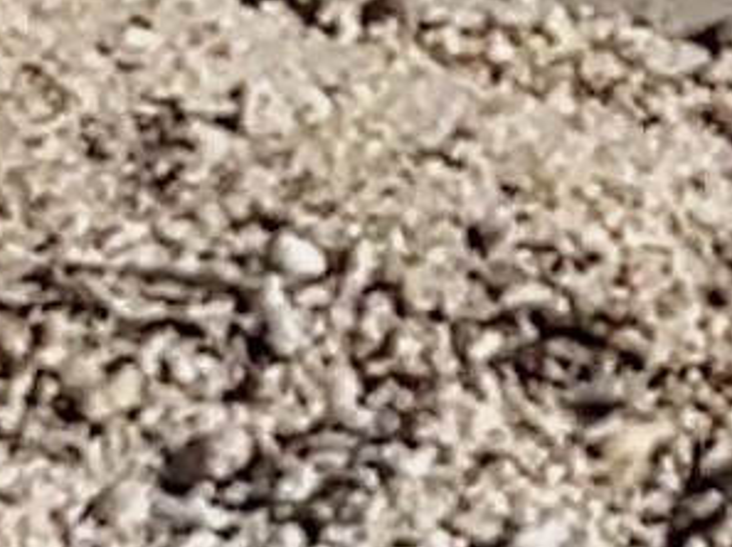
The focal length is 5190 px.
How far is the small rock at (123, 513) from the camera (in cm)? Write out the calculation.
Edge pixels: (125, 478), (125, 540)
Physical span: about 6.0 cm
Apparent span = 540 - 478 = 62 px
Depth = focal length * physical span / apparent span = 5190 * 6.0 / 62 = 502.3 cm
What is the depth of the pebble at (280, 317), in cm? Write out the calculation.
Edge pixels: (269, 275), (288, 359)
Physical span: about 8.8 cm
Apparent span = sqrt((288 - 269)^2 + (359 - 275)^2) = 86 px
Depth = focal length * physical span / apparent span = 5190 * 8.8 / 86 = 531.1 cm
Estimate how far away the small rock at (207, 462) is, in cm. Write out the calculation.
Edge pixels: (158, 477), (255, 443)
Physical span: about 10.0 cm
Apparent span = sqrt((255 - 158)^2 + (477 - 443)^2) = 103 px
Depth = focal length * physical span / apparent span = 5190 * 10.0 / 103 = 503.9 cm
